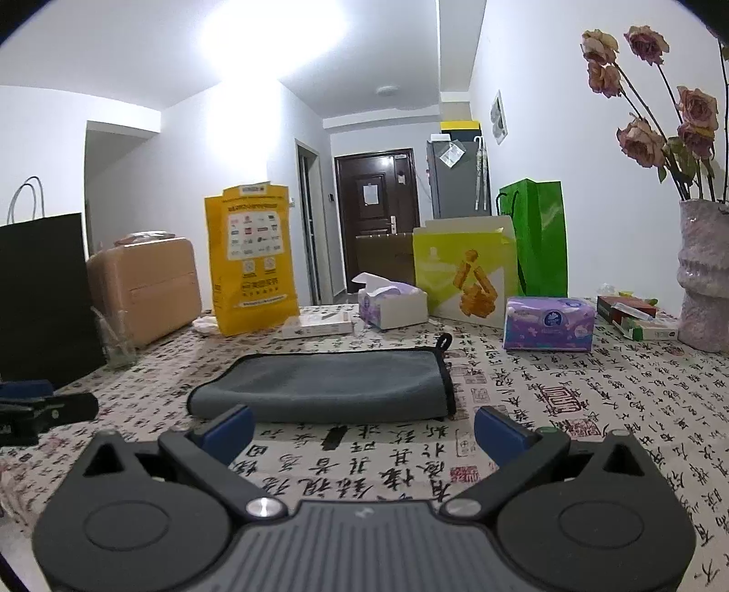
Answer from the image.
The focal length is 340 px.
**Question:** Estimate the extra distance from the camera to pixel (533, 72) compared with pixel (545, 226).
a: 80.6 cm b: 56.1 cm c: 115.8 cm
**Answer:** b

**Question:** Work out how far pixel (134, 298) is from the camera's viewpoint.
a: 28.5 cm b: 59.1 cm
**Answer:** b

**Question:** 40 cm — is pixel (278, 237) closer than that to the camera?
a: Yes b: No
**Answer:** b

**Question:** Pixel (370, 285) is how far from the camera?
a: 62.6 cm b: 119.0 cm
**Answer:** a

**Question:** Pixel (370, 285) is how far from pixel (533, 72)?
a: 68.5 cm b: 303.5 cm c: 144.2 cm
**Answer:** c

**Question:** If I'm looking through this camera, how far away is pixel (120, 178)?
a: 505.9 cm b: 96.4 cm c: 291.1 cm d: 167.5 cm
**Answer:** c

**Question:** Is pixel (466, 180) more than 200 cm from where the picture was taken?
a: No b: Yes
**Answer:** b

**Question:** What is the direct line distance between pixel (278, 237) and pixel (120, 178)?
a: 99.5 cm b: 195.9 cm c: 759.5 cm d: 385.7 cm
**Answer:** d

